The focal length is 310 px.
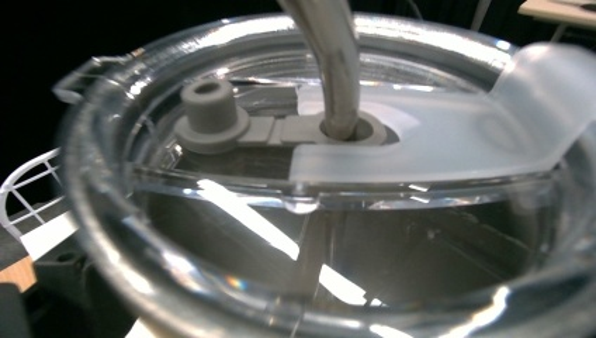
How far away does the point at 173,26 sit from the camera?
1.218m

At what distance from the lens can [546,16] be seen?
0.977 metres

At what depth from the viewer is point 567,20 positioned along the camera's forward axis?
3.130 ft

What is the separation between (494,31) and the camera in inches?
59.12
